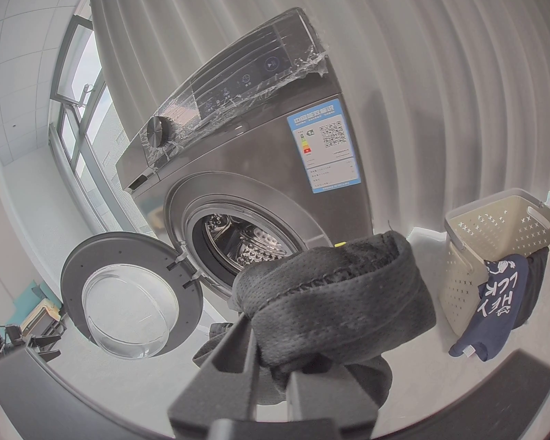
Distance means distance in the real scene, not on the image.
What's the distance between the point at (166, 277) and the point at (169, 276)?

11 millimeters

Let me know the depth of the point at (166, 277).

455 millimeters

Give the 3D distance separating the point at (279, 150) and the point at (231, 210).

153 millimeters

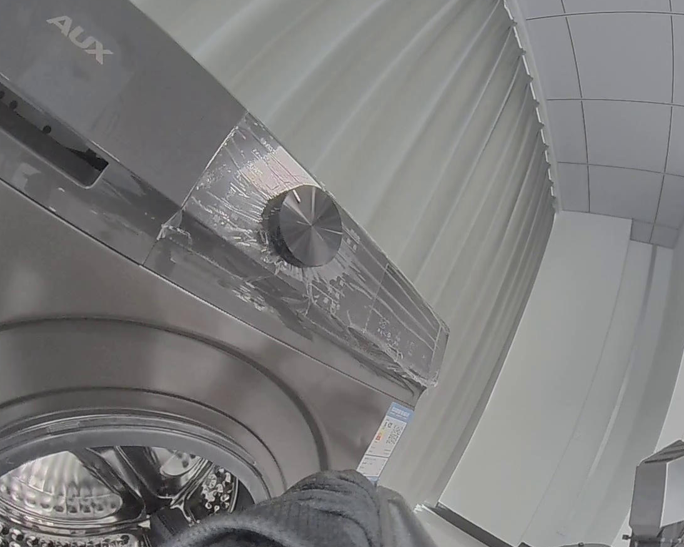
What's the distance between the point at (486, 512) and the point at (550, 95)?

2976 millimeters

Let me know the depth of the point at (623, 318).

1994 millimeters

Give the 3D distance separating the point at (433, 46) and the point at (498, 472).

2584 millimeters

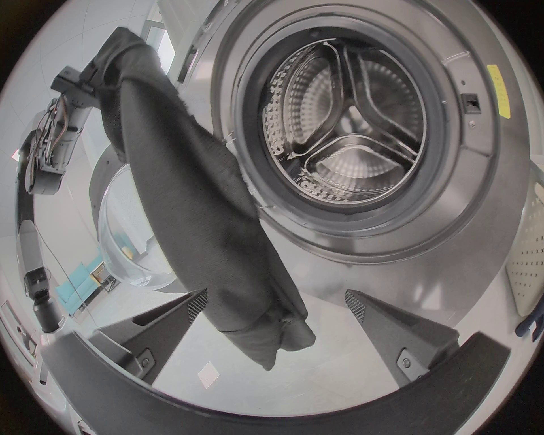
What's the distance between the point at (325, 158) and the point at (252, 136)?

307 millimeters

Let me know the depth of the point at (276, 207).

321 millimeters

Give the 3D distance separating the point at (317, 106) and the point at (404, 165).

318 millimeters

